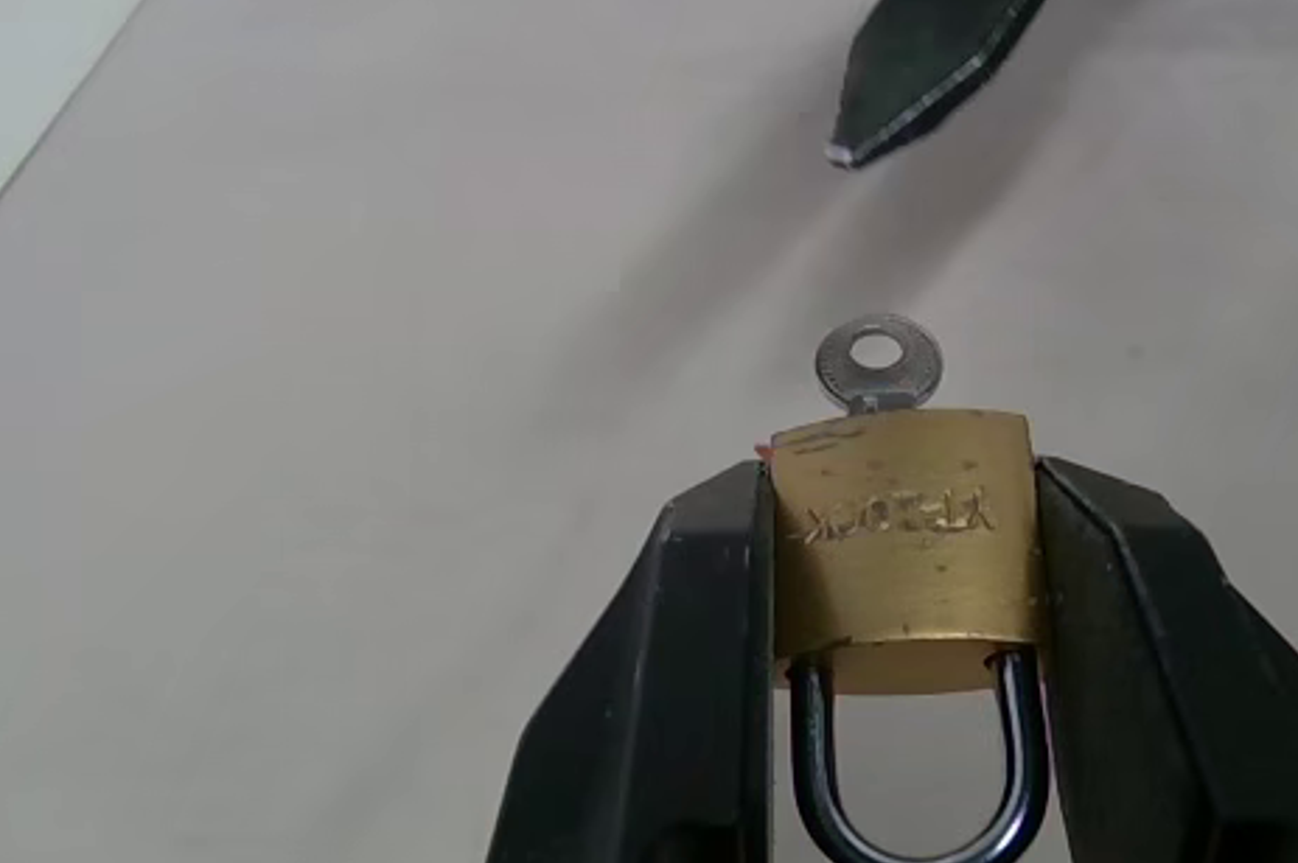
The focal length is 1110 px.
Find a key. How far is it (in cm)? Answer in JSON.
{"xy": [873, 357], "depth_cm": 12.4}
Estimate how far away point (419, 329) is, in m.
0.239
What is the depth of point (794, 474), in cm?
9.8
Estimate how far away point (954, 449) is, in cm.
9.7
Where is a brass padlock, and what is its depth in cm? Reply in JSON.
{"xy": [901, 539], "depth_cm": 9.2}
